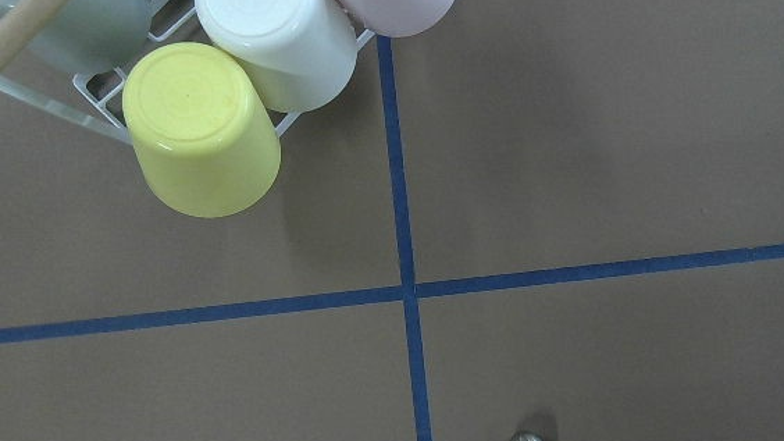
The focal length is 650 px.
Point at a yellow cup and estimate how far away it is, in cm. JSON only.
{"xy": [205, 142], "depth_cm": 29.5}
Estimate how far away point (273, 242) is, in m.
0.44
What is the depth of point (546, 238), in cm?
44.0
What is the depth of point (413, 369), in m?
0.43
